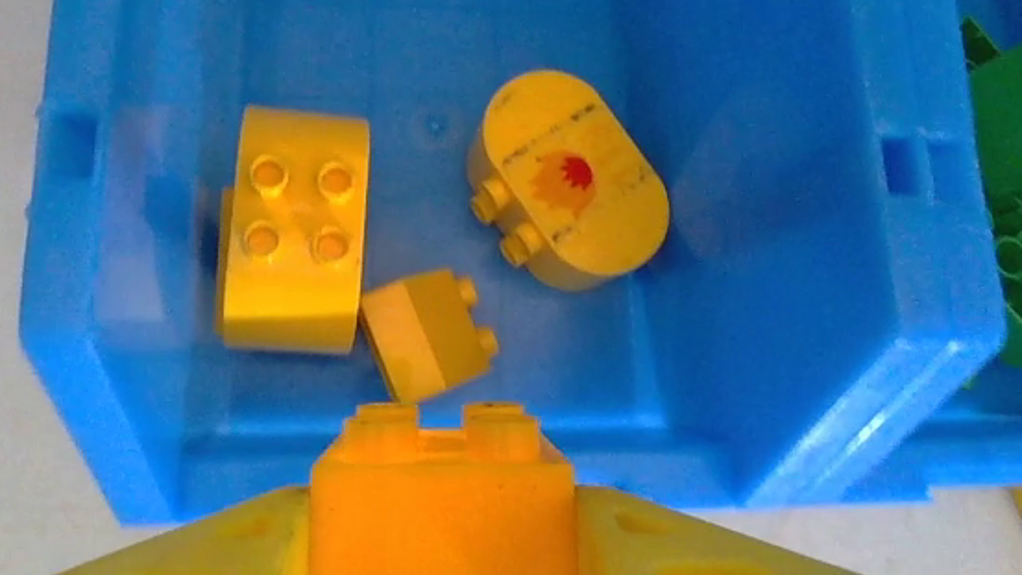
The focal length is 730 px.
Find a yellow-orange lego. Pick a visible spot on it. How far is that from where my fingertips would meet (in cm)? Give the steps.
Where the fingertips would meet: at (443, 526), depth ≈ 9.4 cm
Yellow-orange lego: at (440, 526), depth ≈ 8.5 cm
Forward = object depth - fingertip depth = 8.5 - 9.4 = -0.9 cm
Right of the fingertips ≈ 0.0 cm
Down from the fingertips ≈ -0.3 cm
Straight-line distance = √(forward² + right² + down²) = √((-0.9)² + 0.0² + (-0.3)²) = 0.9 cm
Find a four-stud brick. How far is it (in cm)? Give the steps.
Position in the image: (294, 230)
Edges: (285, 349), (301, 113)
Apparent span = √((301 - 285)² + (349 - 113)²) = 237 px
Physical span ≈ 6.0 cm
Distance = focal length × physical span / apparent span = 730 × 6.0 / 237 = 18.5 cm
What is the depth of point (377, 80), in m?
0.232
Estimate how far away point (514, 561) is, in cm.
8.5
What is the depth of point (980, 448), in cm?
18.1
